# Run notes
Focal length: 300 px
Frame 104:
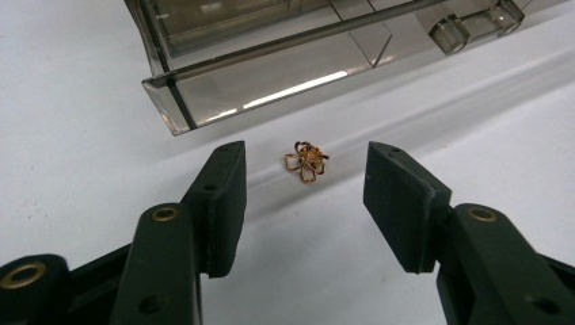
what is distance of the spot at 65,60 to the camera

15.4 cm.

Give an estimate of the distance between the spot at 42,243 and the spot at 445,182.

17.3 cm.

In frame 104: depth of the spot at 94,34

16.1 cm.

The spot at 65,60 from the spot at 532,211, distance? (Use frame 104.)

24.0 cm.

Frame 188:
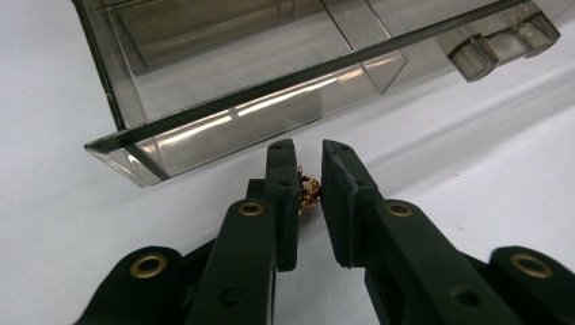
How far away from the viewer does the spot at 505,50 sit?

9.0 cm.

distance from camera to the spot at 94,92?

13.0 cm.

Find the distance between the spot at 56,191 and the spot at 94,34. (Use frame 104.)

9.1 cm.

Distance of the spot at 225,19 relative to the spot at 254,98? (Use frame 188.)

10.0 cm.

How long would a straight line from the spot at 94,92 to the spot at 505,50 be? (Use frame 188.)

15.8 cm.

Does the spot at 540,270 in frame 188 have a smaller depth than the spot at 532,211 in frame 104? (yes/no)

Yes.

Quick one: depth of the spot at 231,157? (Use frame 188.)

12.2 cm.

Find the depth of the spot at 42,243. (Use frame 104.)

11.7 cm.

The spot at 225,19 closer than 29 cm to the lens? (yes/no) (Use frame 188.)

Yes.

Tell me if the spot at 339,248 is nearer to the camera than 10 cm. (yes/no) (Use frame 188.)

Yes.

